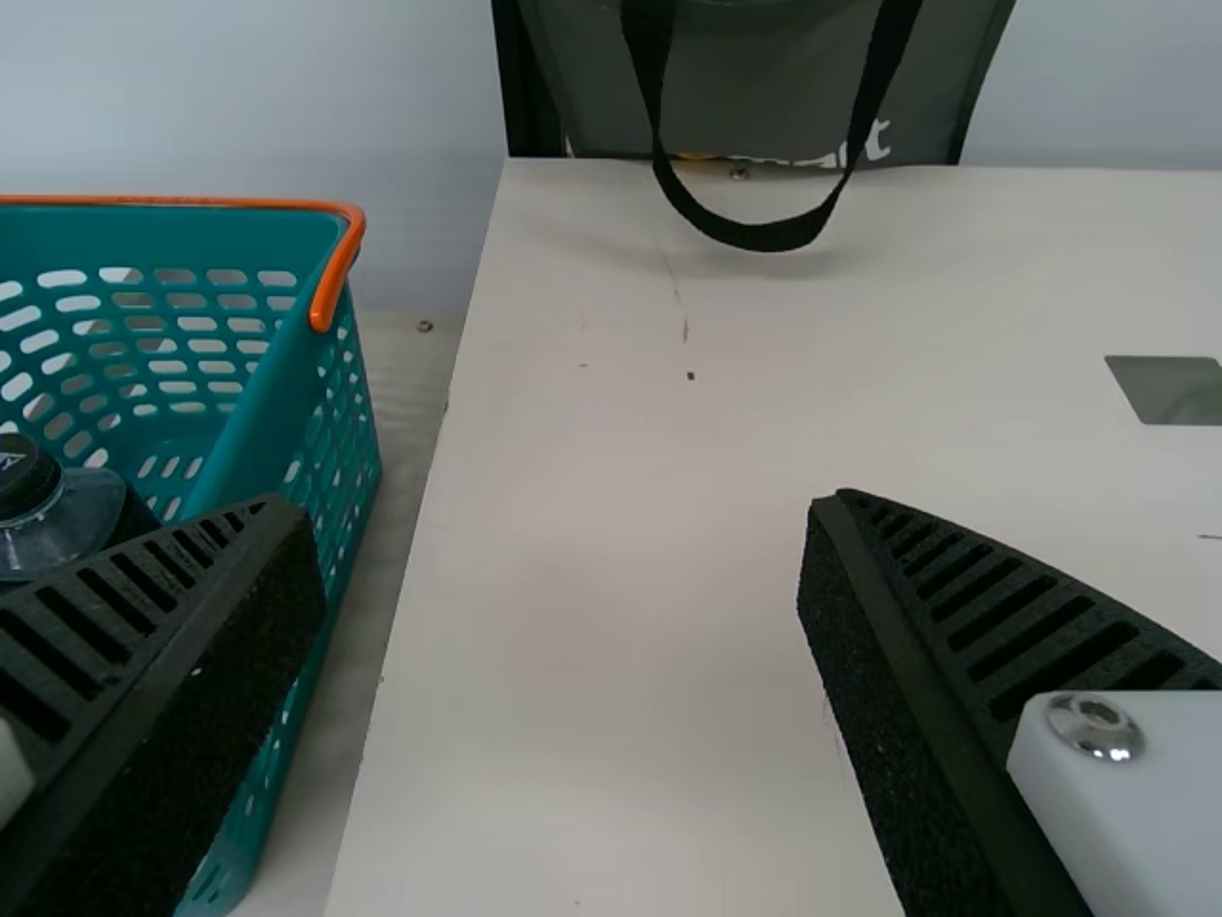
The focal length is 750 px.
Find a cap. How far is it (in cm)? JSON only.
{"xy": [31, 472], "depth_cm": 33.1}
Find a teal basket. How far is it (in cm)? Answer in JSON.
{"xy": [180, 354], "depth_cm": 51.1}
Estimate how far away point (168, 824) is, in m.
0.077
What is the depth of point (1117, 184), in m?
0.522
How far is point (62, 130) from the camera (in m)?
0.731
